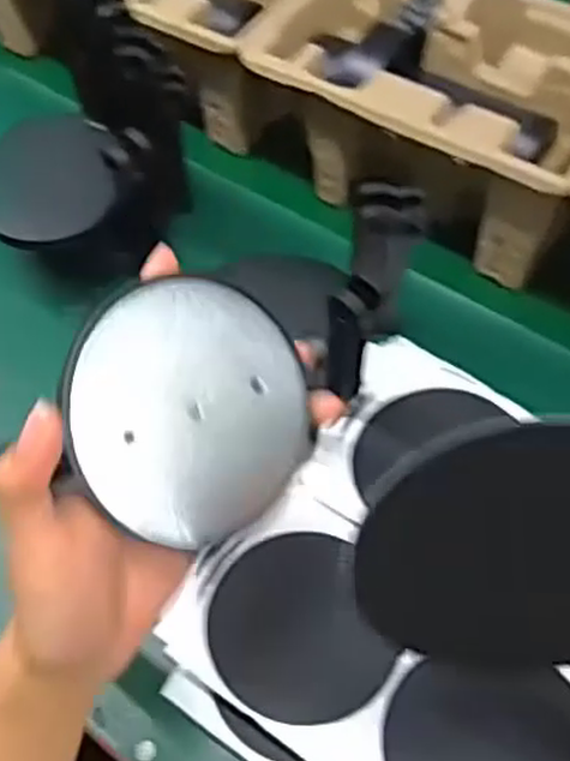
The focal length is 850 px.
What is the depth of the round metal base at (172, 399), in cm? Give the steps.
Endpoints: (186, 275), (187, 554)
Actual size: about 10.2 cm
Size in pixels = sqrt((187 - 186)^2 + (554 - 275)^2) = 279 px
Depth = focal length * actual size / size in pixels = 850 * 10.2 / 279 = 31.1 cm
